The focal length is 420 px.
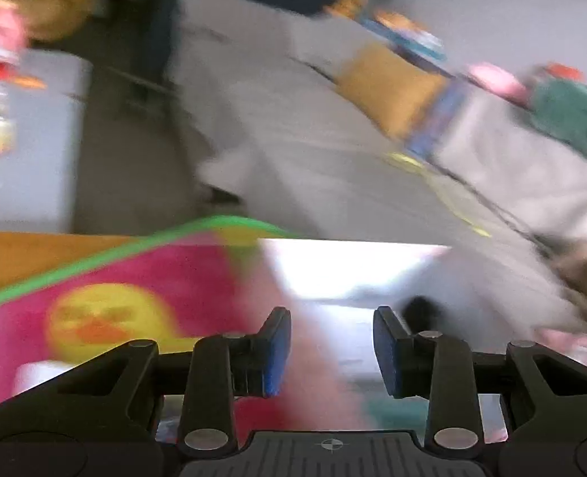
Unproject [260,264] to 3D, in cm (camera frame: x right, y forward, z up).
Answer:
(-2.5, 31.9, -1.9)

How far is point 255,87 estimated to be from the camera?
1257 millimetres

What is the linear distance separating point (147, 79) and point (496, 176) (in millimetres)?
1466

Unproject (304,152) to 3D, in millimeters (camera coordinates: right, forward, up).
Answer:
(24, 970, 200)

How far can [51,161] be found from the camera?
2.082 feet

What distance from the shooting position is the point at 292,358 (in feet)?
0.883

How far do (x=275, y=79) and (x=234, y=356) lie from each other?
141.9cm

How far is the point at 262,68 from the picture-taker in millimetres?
1469

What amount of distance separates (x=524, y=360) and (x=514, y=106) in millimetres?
1191

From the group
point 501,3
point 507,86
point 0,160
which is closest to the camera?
point 0,160

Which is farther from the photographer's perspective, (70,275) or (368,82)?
(368,82)

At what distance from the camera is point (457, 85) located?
3.850ft

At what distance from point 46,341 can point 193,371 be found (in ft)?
0.708

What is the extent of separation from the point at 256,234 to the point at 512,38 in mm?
1363

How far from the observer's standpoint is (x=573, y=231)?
33.86 inches

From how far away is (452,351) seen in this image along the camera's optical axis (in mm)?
92

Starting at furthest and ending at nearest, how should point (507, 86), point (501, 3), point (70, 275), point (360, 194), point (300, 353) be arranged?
point (501, 3), point (507, 86), point (360, 194), point (70, 275), point (300, 353)

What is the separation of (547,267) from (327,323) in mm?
715

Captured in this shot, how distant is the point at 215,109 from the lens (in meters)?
1.221

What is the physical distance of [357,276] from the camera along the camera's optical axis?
368mm

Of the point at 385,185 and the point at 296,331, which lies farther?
the point at 385,185

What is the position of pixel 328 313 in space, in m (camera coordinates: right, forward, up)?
(0.027, 0.334, -0.060)

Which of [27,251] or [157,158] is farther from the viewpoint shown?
[157,158]
